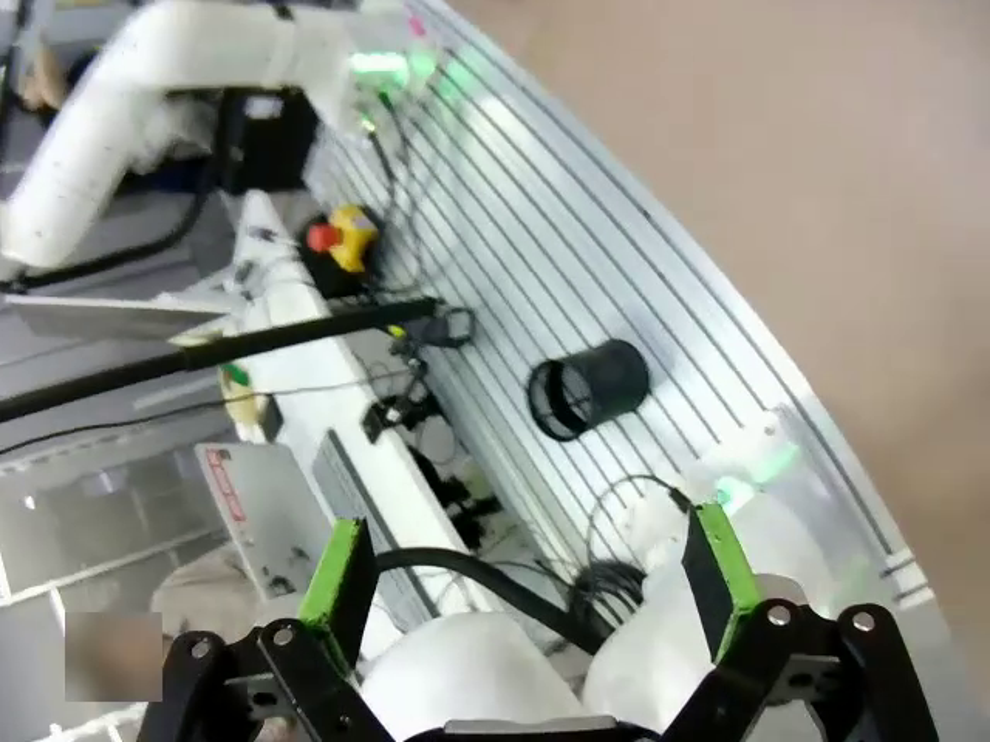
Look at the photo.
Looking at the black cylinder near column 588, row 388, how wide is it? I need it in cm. Something like 7.1 cm.
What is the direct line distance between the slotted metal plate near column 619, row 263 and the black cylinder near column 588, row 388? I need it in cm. Somewhere around 13.9 cm.
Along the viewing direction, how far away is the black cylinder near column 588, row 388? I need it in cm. Maybe 50.3 cm.
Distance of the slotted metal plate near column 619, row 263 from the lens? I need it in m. Depth: 0.550 m.
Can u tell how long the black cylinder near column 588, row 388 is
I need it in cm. Around 12.6 cm long.
